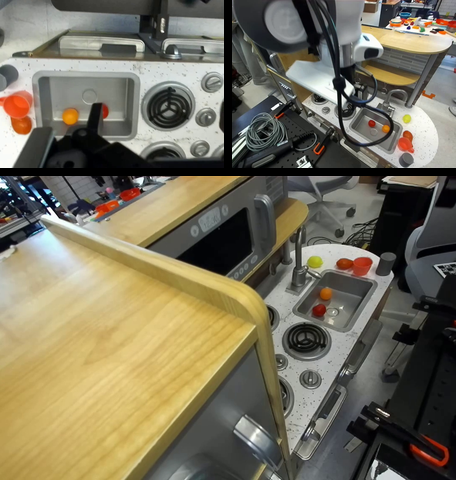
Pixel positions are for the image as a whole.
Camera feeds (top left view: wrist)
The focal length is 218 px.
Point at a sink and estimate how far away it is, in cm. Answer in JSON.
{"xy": [69, 89], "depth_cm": 59.6}
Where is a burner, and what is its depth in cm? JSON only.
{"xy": [168, 109], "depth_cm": 53.2}
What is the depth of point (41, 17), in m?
0.989
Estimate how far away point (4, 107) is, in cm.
47.7
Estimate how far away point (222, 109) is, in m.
0.160
